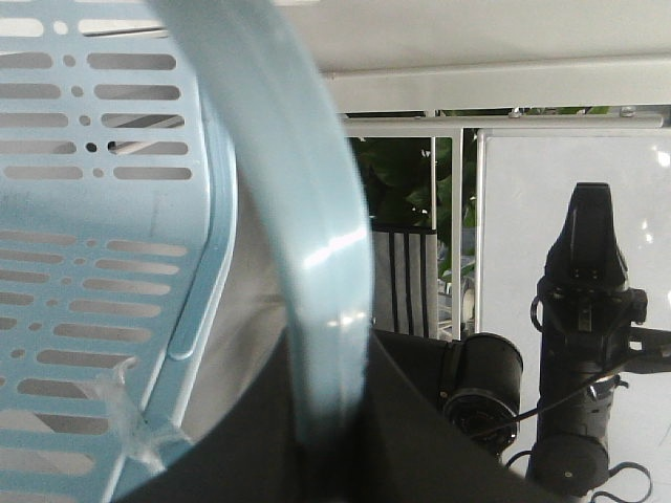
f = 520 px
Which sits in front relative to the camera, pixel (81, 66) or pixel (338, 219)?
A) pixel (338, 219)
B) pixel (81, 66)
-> A) pixel (338, 219)
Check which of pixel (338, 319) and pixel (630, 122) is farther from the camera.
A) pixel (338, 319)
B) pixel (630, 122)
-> B) pixel (630, 122)
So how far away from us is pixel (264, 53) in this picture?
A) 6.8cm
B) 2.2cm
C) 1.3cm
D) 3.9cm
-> A) 6.8cm
